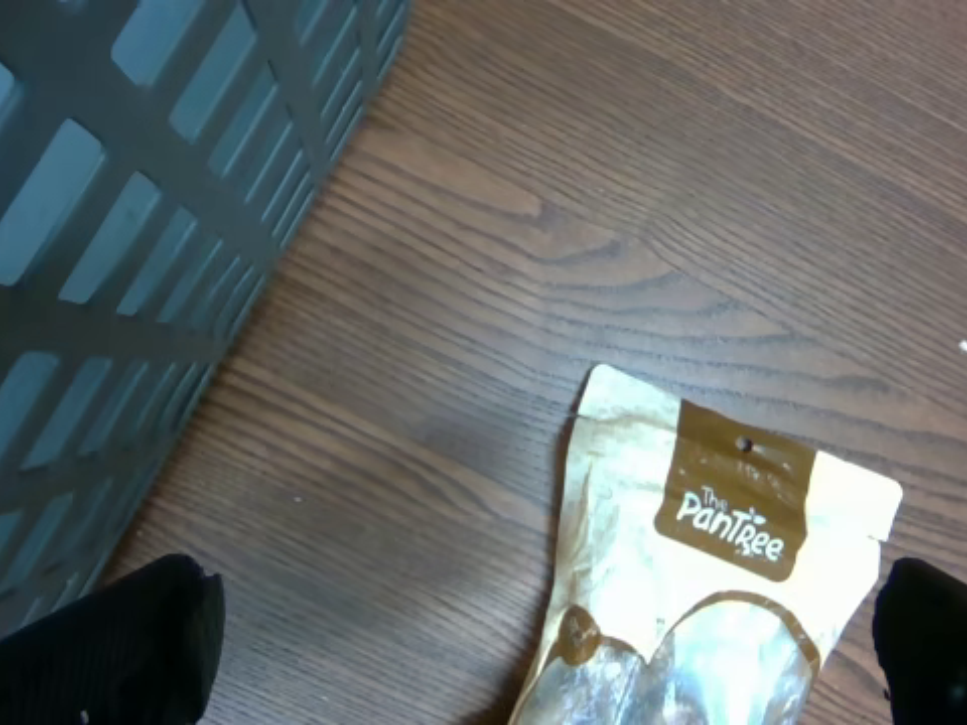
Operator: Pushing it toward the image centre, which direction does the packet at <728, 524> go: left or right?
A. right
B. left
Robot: B
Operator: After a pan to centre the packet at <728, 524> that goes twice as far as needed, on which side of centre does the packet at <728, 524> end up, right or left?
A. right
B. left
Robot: B
